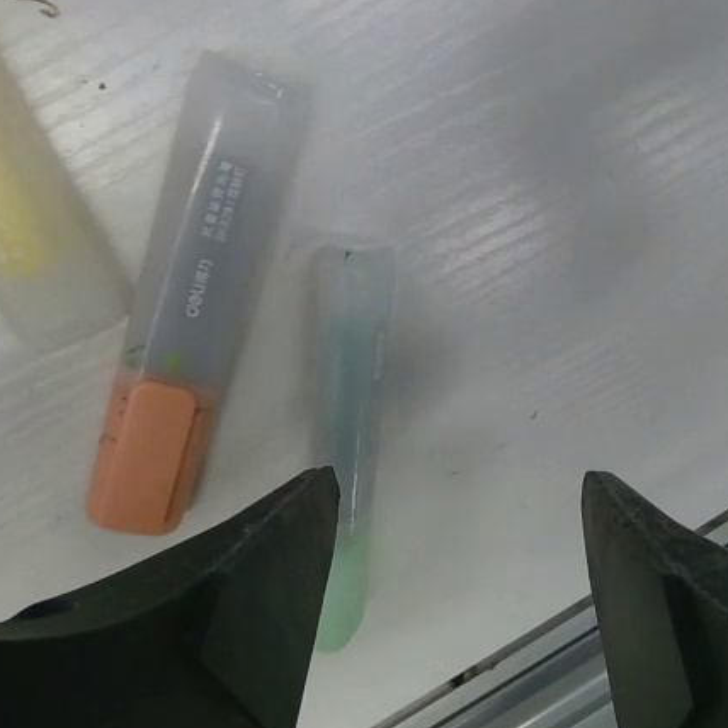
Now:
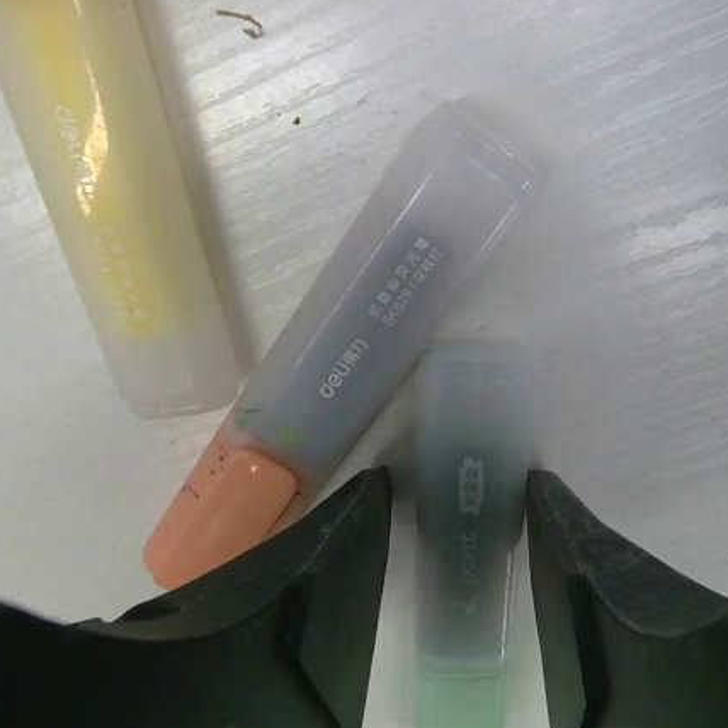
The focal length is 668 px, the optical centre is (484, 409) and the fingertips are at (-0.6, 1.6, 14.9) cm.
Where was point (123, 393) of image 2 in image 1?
[14, 329]
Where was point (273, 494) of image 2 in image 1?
[177, 415]
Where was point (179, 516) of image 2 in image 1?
[105, 463]
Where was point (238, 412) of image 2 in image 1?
[126, 353]
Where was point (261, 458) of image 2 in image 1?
[157, 385]
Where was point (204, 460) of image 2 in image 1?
[111, 406]
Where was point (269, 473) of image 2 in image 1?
[168, 398]
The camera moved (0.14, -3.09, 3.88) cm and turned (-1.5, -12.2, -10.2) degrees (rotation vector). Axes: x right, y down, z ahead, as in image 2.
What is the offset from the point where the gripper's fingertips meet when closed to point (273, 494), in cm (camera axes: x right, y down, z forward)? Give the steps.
In image 1: (177, 415)
Lens distortion: small
Corrected for the turn = (177, 415) rotated by (1.5, 12.2, 10.2) degrees = (340, 359)
Shift in y = 359 - 494 = -135 px
Pixels from centre = 359 - 409 = -50 px
Depth = (focal length × move down - pixels from centre × move ahead) / shift = (668 × (-3.09) - (-50) × 3.88) / (-135) = (-2064.12 - (-194)) / (-135) = -1870.12 / (-135) = 13.9 cm
Right of the camera = (x - centre x) × depth / focal length = (273 - 484) × 13.9 / 668 = -4.4 cm
Down from the camera = (y - centre y) × depth / focal length = (494 - 409) × 13.9 / 668 = 1.8 cm
From the fingertips = (right, down, depth) - fingertips = (-4.4, 1.8, 13.9) - (-0.6, 1.6, 14.9) = (-3.8, 0.2, -1.0) cm
Between the fingers? maybe
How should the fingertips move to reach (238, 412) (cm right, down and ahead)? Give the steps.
In image 1: (126, 353)
Lens distortion: small
Corrected for the turn = (126, 353) rotated by (1.5, 12.2, 10.2) degrees = (306, 295)
Shift in y = 295 - 412 = -117 px
Pixels from centre = 295 - 409 = -114 px
Depth = (focal length × move down - pixels from centre × move ahead) / shift = (668 × (-3.09) - (-114) × 3.88) / (-117) = (-2064.12 - (-442.32)) / (-117) = -1621.8 / (-117) = 13.9 cm
Right of the camera = (x - centre x) × depth / focal length = (238 - 484) × 13.9 / 668 = -5.1 cm
Down from the camera = (y - centre y) × depth / focal length = (412 - 409) × 13.9 / 668 = 0.1 cm
From the fingertips = (right, down, depth) - fingertips = (-5.1, 0.1, 13.9) - (-0.6, 1.6, 14.9) = (-4.5, -1.5, -1.0) cm
Between the fingers? no
